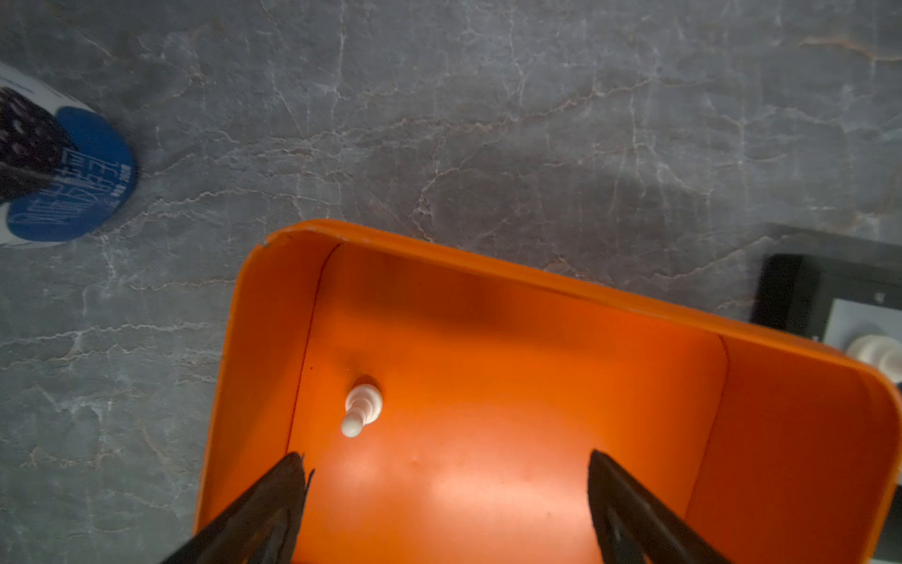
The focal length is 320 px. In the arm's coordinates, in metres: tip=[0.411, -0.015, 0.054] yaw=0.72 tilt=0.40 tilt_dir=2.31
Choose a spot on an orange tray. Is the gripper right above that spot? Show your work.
Orange tray: at (527, 367)
Going straight down, the gripper lands at: (446, 402)
Error right in the picture ≈ 0.035 m
Error up in the picture ≈ 0.016 m
Picture right, in the arm's axes = (cos(yaw), sin(yaw)) = (cos(0.72), sin(0.72)) = (0.752, 0.659)
Picture up, in the arm's axes = (-sin(yaw), cos(yaw)) = (-0.659, 0.752)
Move = error right × picture right + error up × picture up = 0.035 × (0.752, 0.659) + 0.016 × (-0.659, 0.752) = (0.016, 0.035) m
Target = tip + move = (0.411, -0.015) + (0.016, 0.035) = (0.427, 0.020) m
Distance to move = √(0.016² + 0.035²) = 0.038 m
Lined up (within 0.02 m)? 0.038 ≥ 0.02, so no
